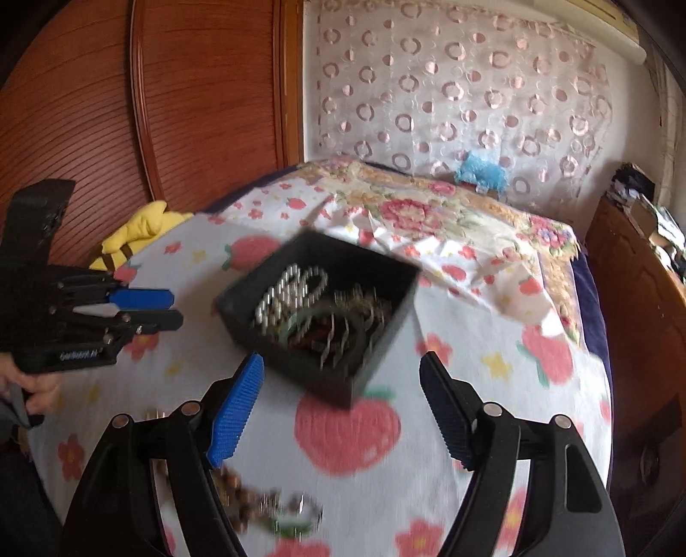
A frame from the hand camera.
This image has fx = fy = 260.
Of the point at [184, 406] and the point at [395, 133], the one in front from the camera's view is the point at [184, 406].
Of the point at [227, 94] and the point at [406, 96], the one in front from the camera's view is the point at [227, 94].
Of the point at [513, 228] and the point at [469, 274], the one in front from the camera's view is the point at [469, 274].
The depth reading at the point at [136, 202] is 67.8 centimetres.
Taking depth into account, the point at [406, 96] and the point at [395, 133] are 31.8 centimetres apart.
